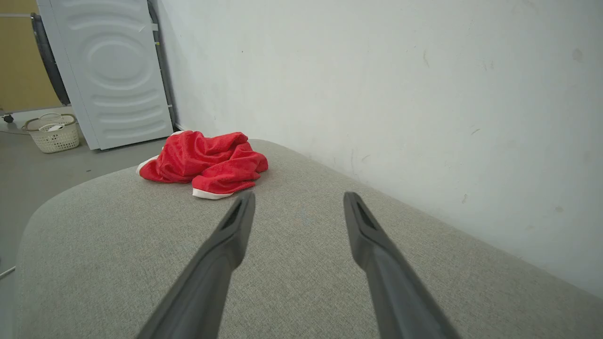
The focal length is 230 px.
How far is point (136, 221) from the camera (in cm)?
31.8
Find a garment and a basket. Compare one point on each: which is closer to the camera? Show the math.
Garment: at (216, 161), depth ≈ 38.7 cm
Basket: at (59, 139), depth ≈ 130.9 cm
Comparison: 38.7 < 130.9
Closer: garment
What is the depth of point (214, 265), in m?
0.074
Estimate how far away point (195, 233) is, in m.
0.293
